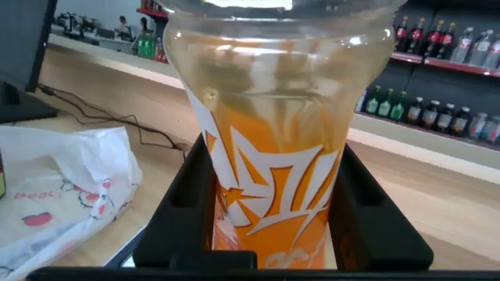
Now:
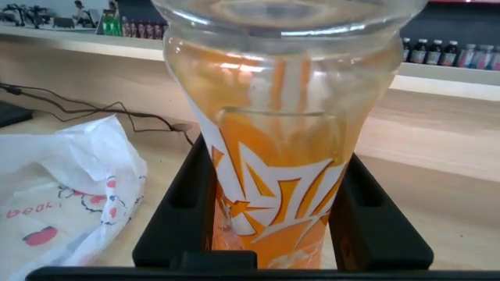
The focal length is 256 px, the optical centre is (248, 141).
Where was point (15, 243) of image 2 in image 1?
[14, 220]
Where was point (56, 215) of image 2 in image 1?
[55, 203]
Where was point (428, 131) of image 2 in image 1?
[403, 188]
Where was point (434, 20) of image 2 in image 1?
[446, 84]
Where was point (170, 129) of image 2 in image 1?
[173, 146]
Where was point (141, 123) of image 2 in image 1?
[148, 137]
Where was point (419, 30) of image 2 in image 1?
[431, 91]
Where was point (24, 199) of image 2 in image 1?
[32, 185]
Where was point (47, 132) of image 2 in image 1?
[65, 131]
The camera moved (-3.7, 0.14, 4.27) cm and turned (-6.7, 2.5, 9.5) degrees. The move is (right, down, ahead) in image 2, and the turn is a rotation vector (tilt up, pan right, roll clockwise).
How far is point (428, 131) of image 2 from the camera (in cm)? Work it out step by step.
Match in image 1: (403, 188)
Lens distortion: small
Corrected for the turn = (403, 188) rotated by (6.7, -2.5, -9.5) degrees = (390, 133)
Disparity in x = 390 − 428 = -38 px
Pixels from centre = 390 − 248 = 142 px
Depth = (focal length × move right − pixels from centre × move ahead) / disparity = (256 × (-3.7) − 142 × 4.27) / (-38) = (-947.2 − 606.34) / (-38) = -1553.54 / (-38) = 40.9 cm
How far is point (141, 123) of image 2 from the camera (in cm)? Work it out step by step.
Match in image 1: (148, 137)
Lens distortion: small
Corrected for the turn = (148, 137) rotated by (6.7, -2.5, -9.5) degrees = (133, 125)
Disparity in x = 133 − 141 = -8 px, too small to triangulate
Estimated depth ≈ 55.5 cm
